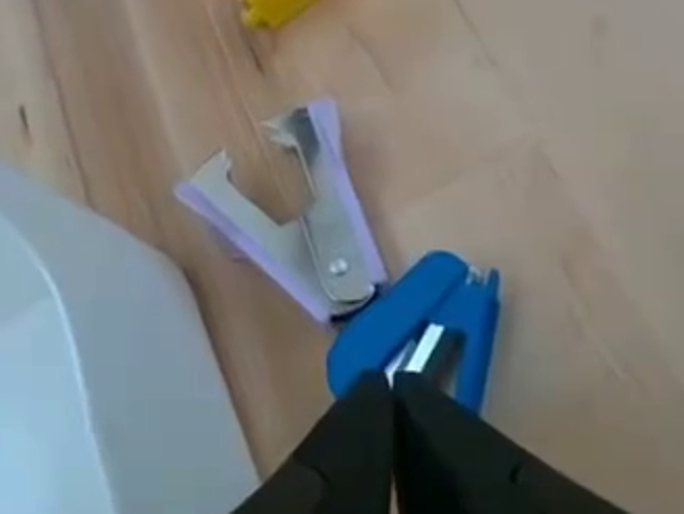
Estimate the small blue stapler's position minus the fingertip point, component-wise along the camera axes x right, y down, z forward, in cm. (1.0, -0.9, 3.6)
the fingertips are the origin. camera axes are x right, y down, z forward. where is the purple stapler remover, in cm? (-1.4, -2.6, 4.6)
